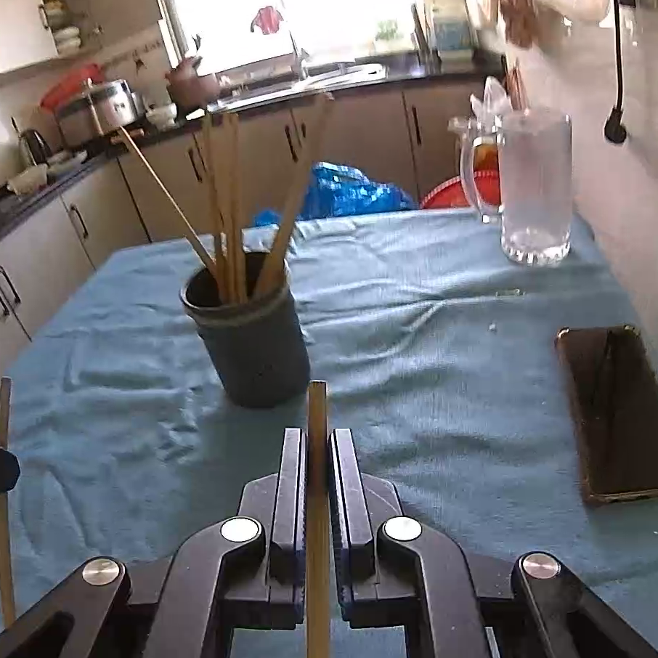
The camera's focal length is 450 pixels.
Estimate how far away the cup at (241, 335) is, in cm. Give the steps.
True size: about 7.1 cm
Endpoints: (204, 345), (298, 322)
Size in pixels = sqrt((298 - 204)^2 + (345 - 322)^2) = 97 px
Depth = focal length * true size / size in pixels = 450 * 7.1 / 97 = 32.9 cm
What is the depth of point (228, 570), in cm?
7.0
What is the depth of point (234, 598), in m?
0.064
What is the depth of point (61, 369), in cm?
46.3
